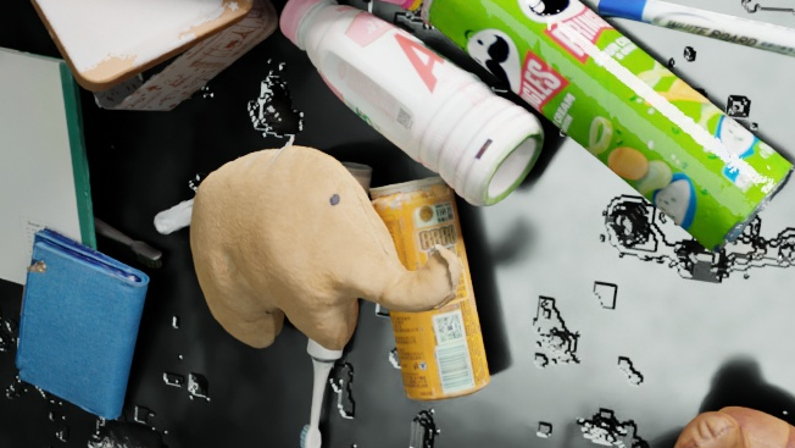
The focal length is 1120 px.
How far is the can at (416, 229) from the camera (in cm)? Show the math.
Endpoints: (409, 181), (449, 398)
Real size ≈ 14.8 cm
Apparent size = sqrt((449 - 409)^2 + (398 - 181)^2) = 221 px
Distance = focal length * real size / apparent size = 1120 * 14.8 / 221 = 75.0 cm
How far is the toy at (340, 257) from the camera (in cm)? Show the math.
Endpoints: (192, 257), (459, 259)
Real size ≈ 17.7 cm
Apparent size = sqrt((459 - 192)^2 + (259 - 257)^2) = 267 px
Distance = focal length * real size / apparent size = 1120 * 17.7 / 267 = 74.2 cm
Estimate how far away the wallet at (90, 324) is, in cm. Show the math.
Endpoints: (94, 249), (62, 400)
Real size ≈ 12.2 cm
Apparent size = sqrt((94 - 62)^2 + (400 - 249)^2) = 154 px
Distance = focal length * real size / apparent size = 1120 * 12.2 / 154 = 88.7 cm
